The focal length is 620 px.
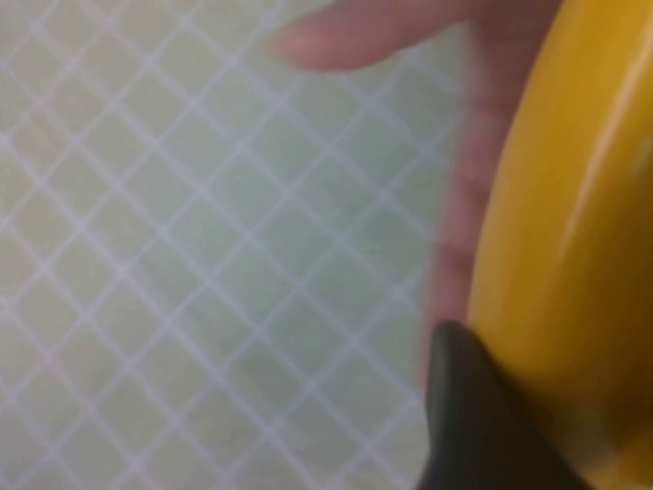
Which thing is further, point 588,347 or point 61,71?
point 61,71

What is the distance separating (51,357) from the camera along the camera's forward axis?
16.90 inches

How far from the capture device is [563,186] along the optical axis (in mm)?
86

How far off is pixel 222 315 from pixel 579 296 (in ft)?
1.101

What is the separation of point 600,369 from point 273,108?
1.189 feet

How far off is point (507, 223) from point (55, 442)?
1.325 ft

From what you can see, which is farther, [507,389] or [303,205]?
[303,205]

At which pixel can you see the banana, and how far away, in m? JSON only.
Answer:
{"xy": [578, 235], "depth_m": 0.085}

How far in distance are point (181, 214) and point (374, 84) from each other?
15.6 cm

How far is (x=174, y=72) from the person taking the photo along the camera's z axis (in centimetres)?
44.8

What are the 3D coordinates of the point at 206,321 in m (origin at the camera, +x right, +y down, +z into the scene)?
(-0.078, 0.041, 0.407)

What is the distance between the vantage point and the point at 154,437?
402mm

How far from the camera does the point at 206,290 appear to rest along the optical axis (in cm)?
41.0

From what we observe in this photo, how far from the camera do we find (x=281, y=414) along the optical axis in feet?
1.264

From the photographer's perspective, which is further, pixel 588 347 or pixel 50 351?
pixel 50 351

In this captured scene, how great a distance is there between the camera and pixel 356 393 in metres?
0.376

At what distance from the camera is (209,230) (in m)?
0.417

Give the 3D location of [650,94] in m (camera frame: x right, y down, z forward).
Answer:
(0.039, -0.020, 0.075)
